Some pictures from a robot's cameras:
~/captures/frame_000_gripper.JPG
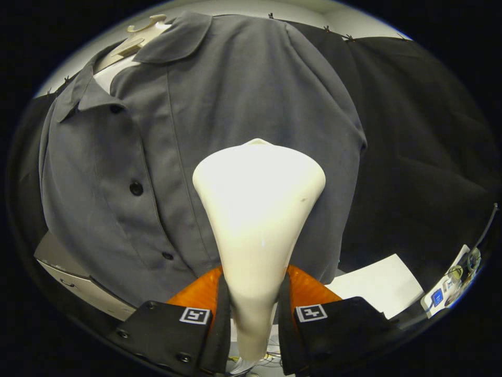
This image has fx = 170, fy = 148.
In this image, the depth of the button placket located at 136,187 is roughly 0.14 metres.
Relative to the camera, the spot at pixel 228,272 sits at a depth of 0.11 metres.
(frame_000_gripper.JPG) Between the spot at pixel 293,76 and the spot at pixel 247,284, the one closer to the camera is the spot at pixel 247,284.
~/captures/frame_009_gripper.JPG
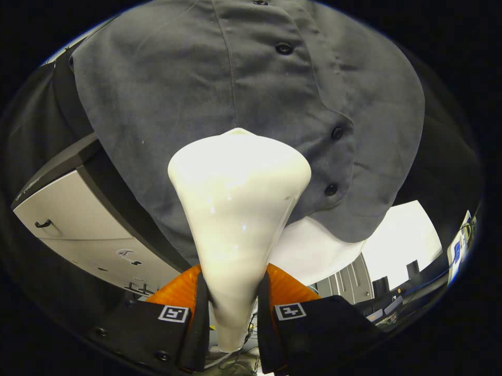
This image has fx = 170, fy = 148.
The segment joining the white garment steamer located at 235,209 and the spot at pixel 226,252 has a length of 0.03 metres.
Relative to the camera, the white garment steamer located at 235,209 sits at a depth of 0.11 metres.
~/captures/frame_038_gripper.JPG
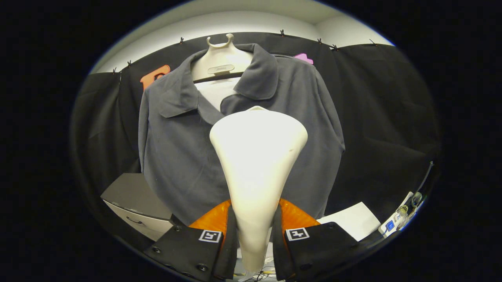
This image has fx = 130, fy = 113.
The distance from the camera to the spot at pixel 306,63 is 0.19 metres.
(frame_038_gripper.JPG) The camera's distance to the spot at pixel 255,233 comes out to 0.09 metres.
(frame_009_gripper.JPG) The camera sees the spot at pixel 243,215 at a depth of 0.11 metres.
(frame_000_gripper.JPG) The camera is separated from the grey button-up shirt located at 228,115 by 0.14 metres.
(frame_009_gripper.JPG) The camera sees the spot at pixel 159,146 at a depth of 0.15 metres.
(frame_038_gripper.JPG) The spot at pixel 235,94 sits 0.20 metres from the camera.
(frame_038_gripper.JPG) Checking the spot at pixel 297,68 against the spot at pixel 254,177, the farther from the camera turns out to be the spot at pixel 297,68.
